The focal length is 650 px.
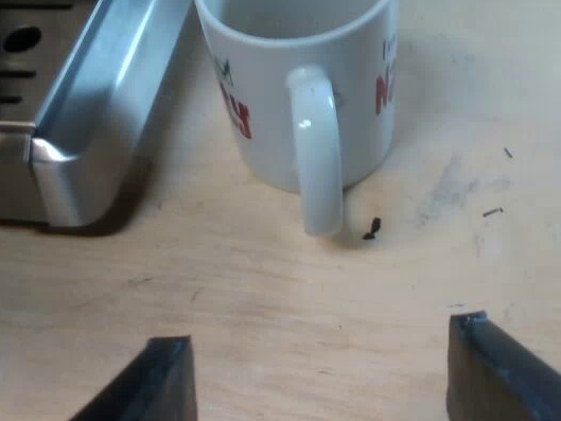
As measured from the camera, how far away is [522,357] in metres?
0.103

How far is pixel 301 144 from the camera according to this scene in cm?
23.7

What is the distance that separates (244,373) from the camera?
26.7 cm

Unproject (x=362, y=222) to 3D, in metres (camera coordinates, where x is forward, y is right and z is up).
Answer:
(0.304, 0.038, -0.005)

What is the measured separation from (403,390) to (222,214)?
0.395ft

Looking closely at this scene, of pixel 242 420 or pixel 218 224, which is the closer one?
pixel 242 420

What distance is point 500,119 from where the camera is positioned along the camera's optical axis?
1.084ft

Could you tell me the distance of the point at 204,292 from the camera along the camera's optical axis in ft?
0.956

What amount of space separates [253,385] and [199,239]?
7.8 centimetres

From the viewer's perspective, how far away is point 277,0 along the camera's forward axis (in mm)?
306

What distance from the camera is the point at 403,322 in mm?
272

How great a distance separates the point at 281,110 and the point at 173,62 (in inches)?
5.40

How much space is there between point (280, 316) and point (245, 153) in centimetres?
8.4

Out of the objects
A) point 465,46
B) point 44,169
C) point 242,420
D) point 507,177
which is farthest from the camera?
point 465,46

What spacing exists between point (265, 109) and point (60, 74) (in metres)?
0.099

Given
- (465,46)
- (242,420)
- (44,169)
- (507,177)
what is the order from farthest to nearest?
1. (465,46)
2. (507,177)
3. (44,169)
4. (242,420)

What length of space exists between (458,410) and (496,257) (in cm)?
17.6

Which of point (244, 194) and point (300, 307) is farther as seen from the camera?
point (244, 194)

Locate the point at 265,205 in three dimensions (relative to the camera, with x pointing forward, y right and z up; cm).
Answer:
(31.6, -0.7, 0.3)

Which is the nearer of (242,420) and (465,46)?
(242,420)

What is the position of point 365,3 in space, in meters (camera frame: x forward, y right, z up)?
(0.290, 0.038, 0.092)

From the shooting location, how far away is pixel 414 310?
274 mm

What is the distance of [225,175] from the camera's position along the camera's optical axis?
329 mm
